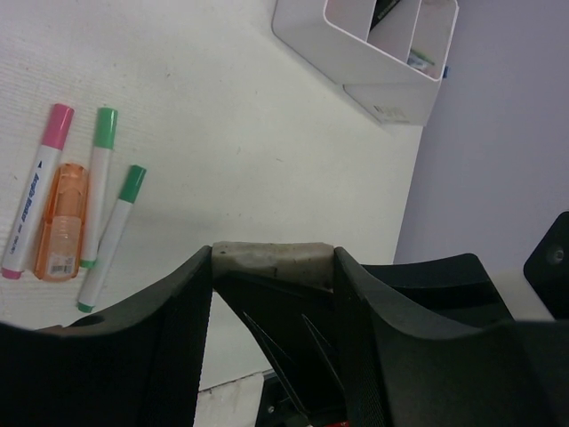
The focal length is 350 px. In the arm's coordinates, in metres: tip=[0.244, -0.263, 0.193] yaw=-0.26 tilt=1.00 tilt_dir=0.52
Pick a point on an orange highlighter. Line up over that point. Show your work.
Orange highlighter: pixel (64, 213)
Where the gripper would land: (270, 273)
Gap right in the picture ≈ -0.027 m
Gap up in the picture ≈ 0.005 m
Picture right, in the arm's axes = (cos(yaw), sin(yaw)) = (cos(-0.26), sin(-0.26)) = (0.966, -0.257)
Picture up, in the arm's axes = (-sin(yaw), cos(yaw)) = (0.257, 0.966)
Move = gap right · picture right + gap up · picture up = -0.027 · (0.966, -0.257) + 0.005 · (0.257, 0.966) = (-0.025, 0.012) m
Goal = tip + move = (0.244, -0.263) + (-0.025, 0.012) = (0.219, -0.251) m
Length of the move = √((-0.025)² + 0.012²) = 0.028 m
Already lined up (within 0.02 m)? 0.028 ≥ 0.02, so no
